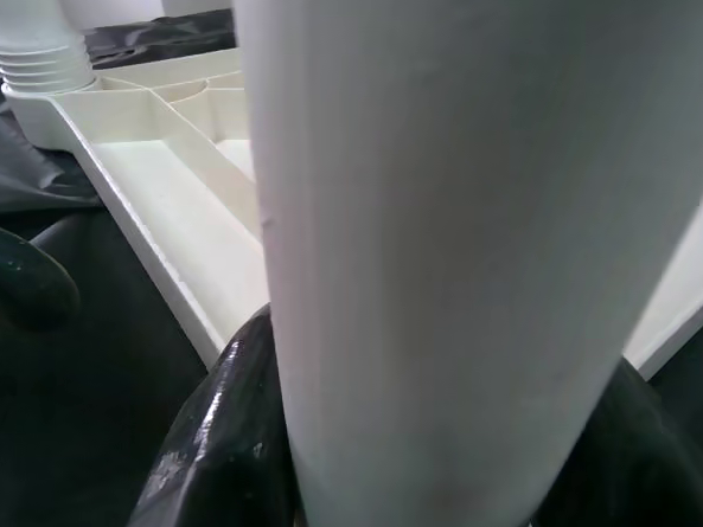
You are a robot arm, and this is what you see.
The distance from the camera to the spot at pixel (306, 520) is 6cm.
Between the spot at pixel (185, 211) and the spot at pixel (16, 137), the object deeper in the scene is the spot at pixel (16, 137).
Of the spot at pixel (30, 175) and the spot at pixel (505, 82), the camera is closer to the spot at pixel (505, 82).
